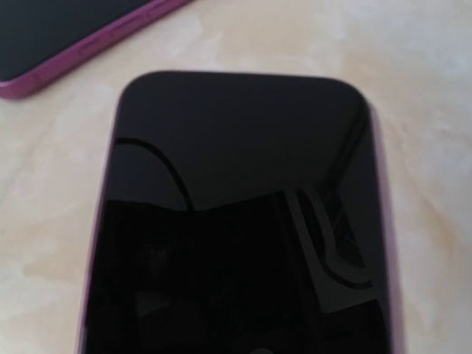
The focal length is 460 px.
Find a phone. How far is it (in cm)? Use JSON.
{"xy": [240, 301], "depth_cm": 10.3}
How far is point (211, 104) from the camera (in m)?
0.123
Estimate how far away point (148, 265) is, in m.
0.106
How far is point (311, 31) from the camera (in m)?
0.143
